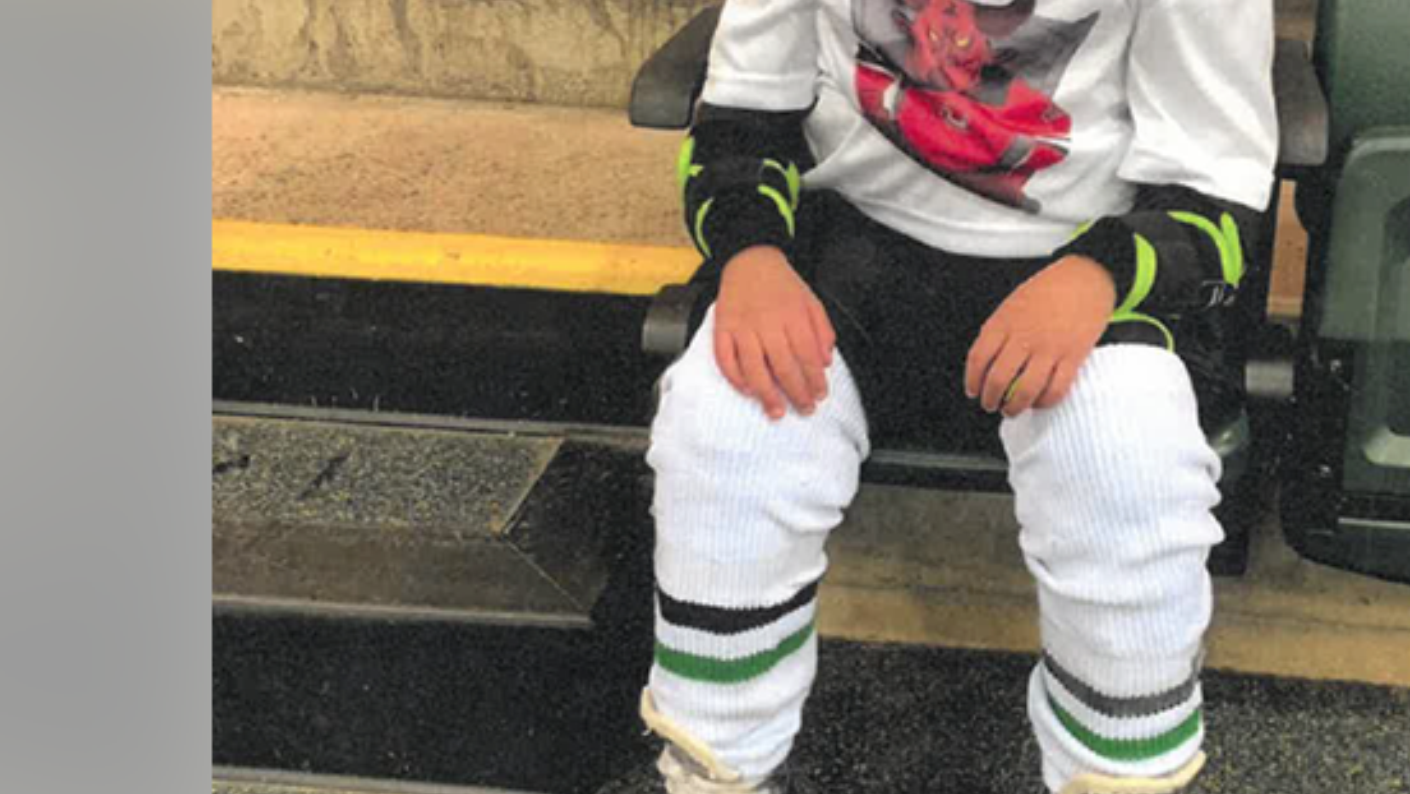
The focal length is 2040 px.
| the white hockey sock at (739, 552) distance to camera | 1.27 m |
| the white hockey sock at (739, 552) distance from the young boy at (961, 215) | 0.27 m |
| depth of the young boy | 1.37 m |
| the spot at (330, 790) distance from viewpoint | 1.47 m |
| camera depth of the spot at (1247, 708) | 1.57 m |
